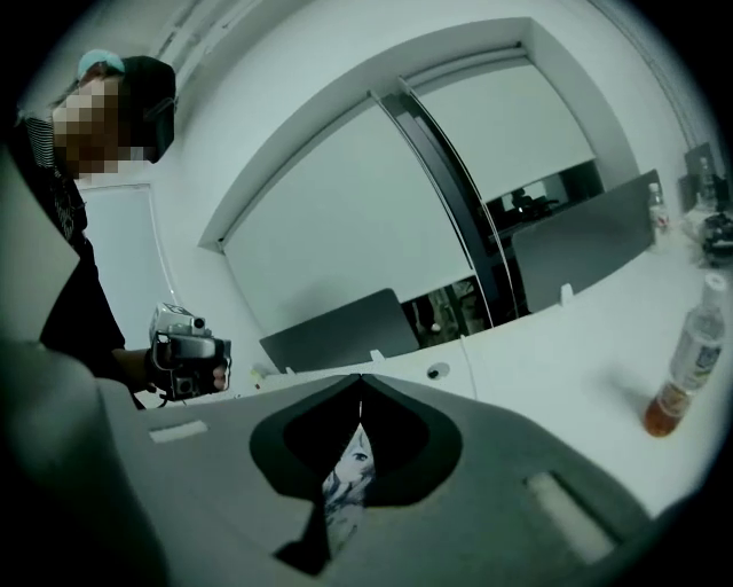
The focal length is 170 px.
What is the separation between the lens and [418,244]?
0.58 m

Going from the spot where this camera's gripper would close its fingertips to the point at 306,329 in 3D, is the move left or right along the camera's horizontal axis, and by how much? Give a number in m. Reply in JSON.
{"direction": "left", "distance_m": 0.233}

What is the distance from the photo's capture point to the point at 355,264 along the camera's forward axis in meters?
0.68

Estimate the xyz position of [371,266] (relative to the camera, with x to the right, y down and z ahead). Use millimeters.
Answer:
(21, -100, 664)

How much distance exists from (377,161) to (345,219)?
24.8 centimetres

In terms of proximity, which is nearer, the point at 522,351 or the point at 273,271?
the point at 522,351

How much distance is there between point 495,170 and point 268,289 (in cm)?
117.0

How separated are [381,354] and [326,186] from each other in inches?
26.66

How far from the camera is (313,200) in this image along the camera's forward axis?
658 mm

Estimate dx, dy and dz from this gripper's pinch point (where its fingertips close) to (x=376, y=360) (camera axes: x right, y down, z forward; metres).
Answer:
(0.043, 0.190, 0.485)

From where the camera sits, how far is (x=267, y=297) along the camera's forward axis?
92.0cm

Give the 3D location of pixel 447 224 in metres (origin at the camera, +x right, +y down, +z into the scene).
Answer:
(0.275, -0.231, 0.533)

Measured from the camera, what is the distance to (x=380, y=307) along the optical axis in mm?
520

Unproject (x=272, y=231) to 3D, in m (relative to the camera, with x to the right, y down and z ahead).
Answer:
(-0.469, -0.305, 0.774)

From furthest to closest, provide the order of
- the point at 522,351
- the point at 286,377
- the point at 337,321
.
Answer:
the point at 286,377
the point at 337,321
the point at 522,351

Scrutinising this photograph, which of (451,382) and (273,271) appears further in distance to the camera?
(273,271)

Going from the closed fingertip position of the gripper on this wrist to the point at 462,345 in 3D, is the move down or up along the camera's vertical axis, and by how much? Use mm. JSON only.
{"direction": "down", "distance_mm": 104}

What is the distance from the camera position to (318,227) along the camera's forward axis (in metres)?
0.69

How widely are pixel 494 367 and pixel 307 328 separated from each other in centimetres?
62.6

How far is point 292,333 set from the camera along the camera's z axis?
70.3 cm

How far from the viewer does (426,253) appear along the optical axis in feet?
1.92

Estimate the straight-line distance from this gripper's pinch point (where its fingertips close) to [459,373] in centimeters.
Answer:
38.8

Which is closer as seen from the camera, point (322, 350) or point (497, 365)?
point (497, 365)

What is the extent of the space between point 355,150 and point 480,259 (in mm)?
621

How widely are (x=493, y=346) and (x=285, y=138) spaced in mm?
1000

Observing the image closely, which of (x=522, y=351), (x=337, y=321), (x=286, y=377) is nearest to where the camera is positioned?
(x=522, y=351)

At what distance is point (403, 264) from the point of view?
0.62m
